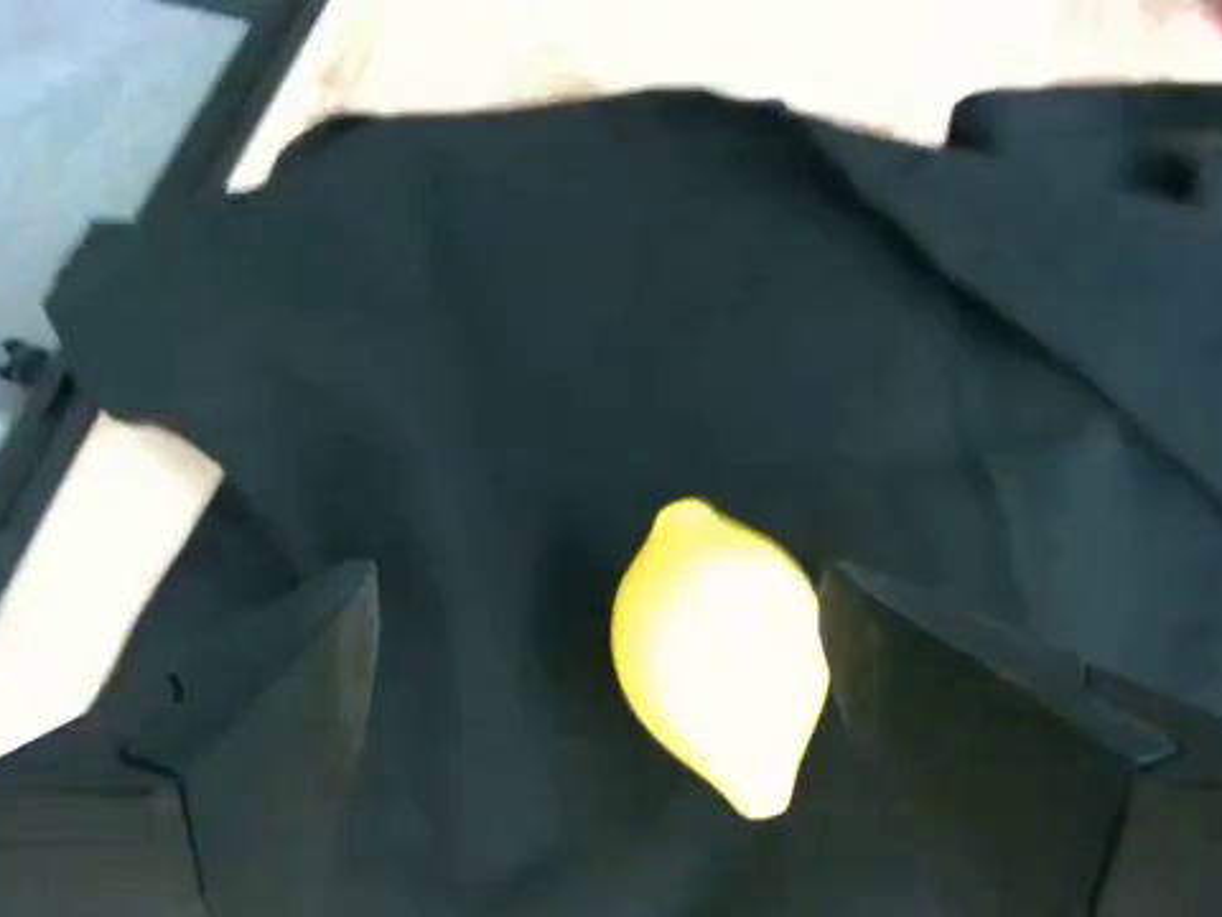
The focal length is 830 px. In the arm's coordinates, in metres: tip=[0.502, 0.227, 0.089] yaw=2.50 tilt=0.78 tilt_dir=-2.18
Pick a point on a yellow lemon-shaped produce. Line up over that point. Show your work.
Yellow lemon-shaped produce: pixel (721, 648)
Where the gripper would land: (601, 688)
Offset right in the picture ≈ 0.022 m
Offset up in the picture ≈ 0.004 m
Picture right, in the arm's axes = (cos(yaw), sin(yaw)) = (cos(2.50), sin(2.50)) = (-0.801, 0.598)
Picture up, in the arm's axes = (-sin(yaw), cos(yaw)) = (-0.598, -0.801)
Move = offset right × picture right + offset up × picture up = 0.022 × (-0.801, 0.598) + 0.004 × (-0.598, -0.801) = (-0.020, 0.010) m
Target = tip + move = (0.502, 0.227) + (-0.020, 0.010) = (0.482, 0.237) m
Length of the move = √((-0.020)² + 0.010²) = 0.022 m
Lined up before moving (within 0.02 m)? 0.022 ≥ 0.02, so no
